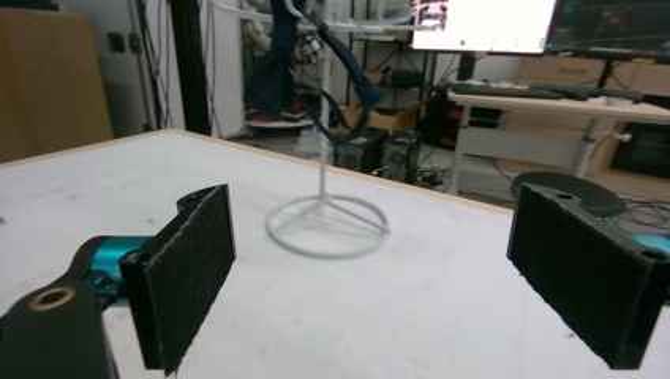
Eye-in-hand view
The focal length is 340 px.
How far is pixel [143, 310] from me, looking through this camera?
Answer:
0.06 meters
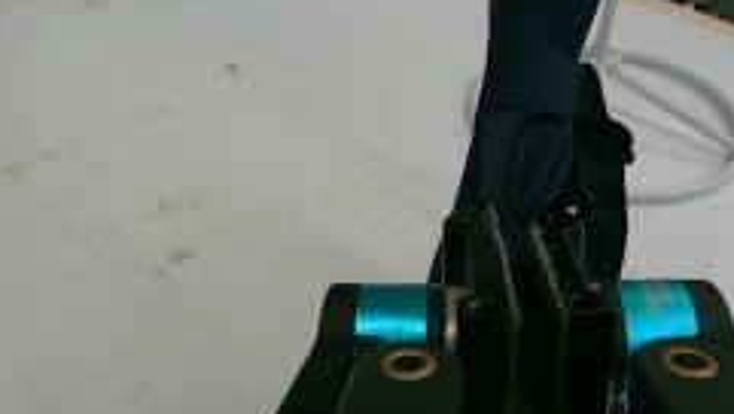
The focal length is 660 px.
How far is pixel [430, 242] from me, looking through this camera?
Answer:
0.26 meters
